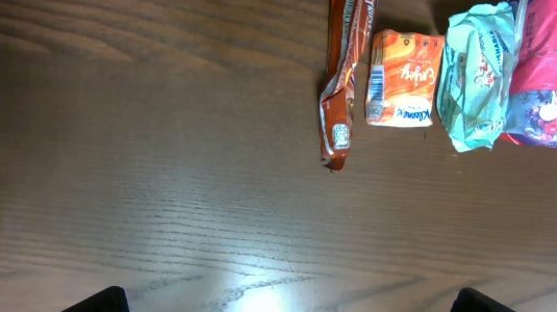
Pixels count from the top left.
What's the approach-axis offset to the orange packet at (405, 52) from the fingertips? about 210mm
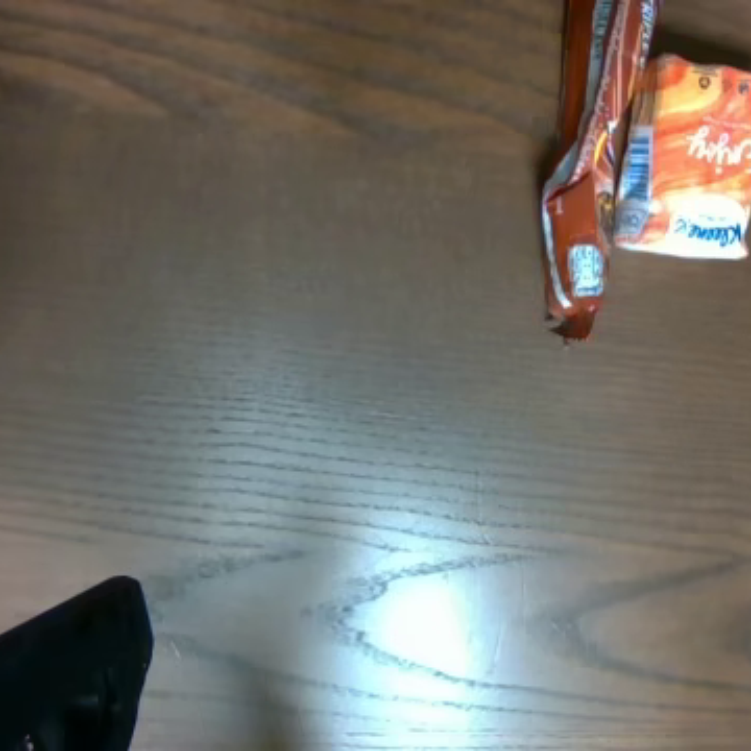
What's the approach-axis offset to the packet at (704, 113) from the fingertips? about 204mm
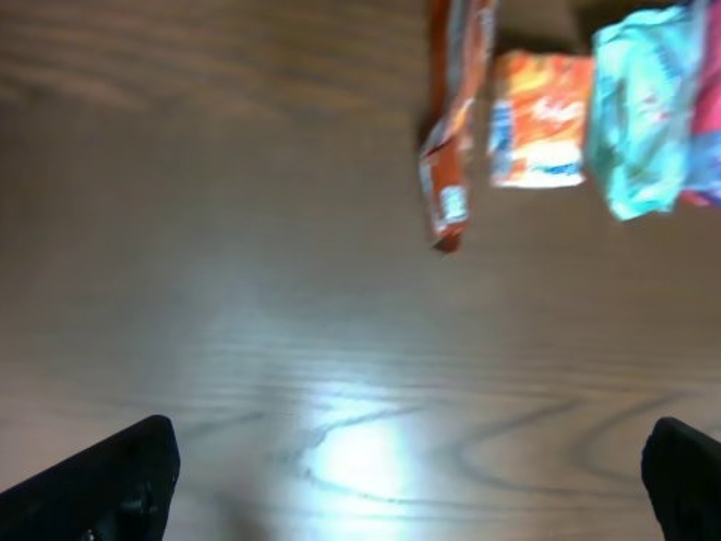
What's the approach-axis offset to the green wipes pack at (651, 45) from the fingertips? about 218mm
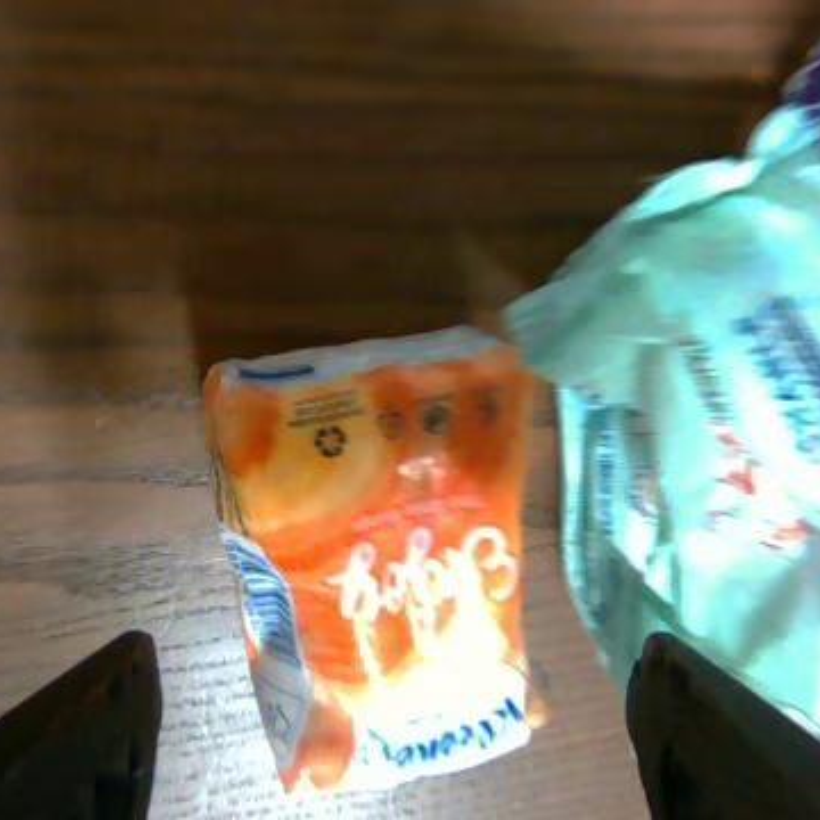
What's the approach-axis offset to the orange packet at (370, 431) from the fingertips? about 27mm
